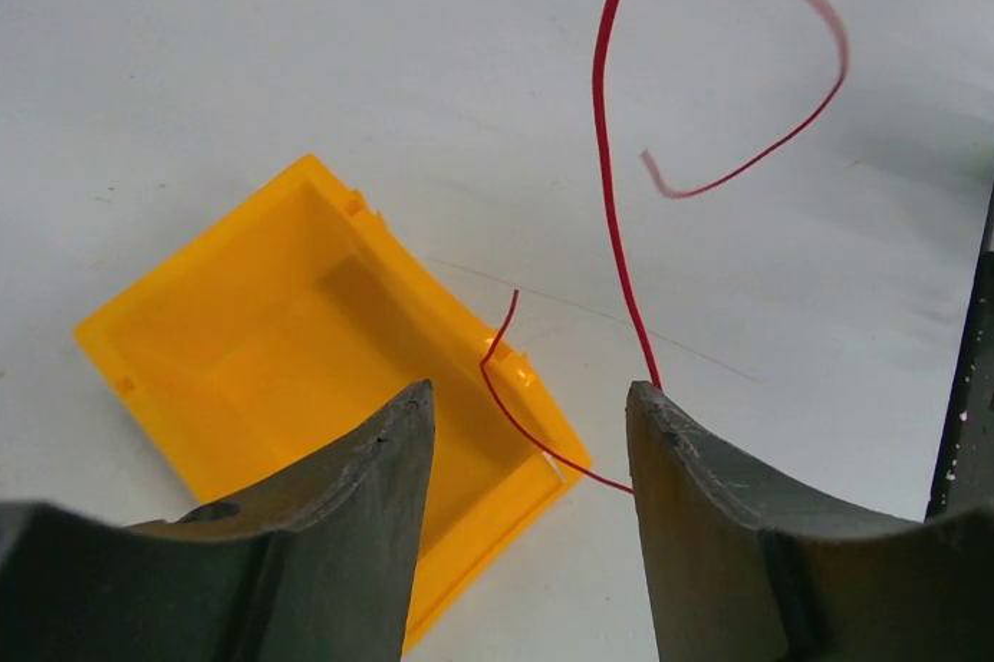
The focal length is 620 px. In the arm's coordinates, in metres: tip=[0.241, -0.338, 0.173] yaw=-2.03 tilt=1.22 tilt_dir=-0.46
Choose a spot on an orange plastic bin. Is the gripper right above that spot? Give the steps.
Orange plastic bin: pixel (289, 320)
Spot straight below the gripper: (533, 458)
Offset right in the picture ≈ -0.127 m
Offset up in the picture ≈ 0.076 m
Picture right, in the arm's axes = (cos(yaw), sin(yaw)) = (cos(-2.03), sin(-2.03)) = (-0.443, -0.896)
Picture up, in the arm's axes = (-sin(yaw), cos(yaw)) = (0.896, -0.443)
Move = offset right * picture right + offset up * picture up = -0.127 * (-0.443, -0.896) + 0.076 * (0.896, -0.443) = (0.124, 0.080) m
Target = tip + move = (0.241, -0.338) + (0.124, 0.080) = (0.365, -0.258) m
Length of the move = sqrt(0.124^2 + 0.080^2) = 0.148 m
Lined up (within 0.02 m)? 0.148 >= 0.02, so no
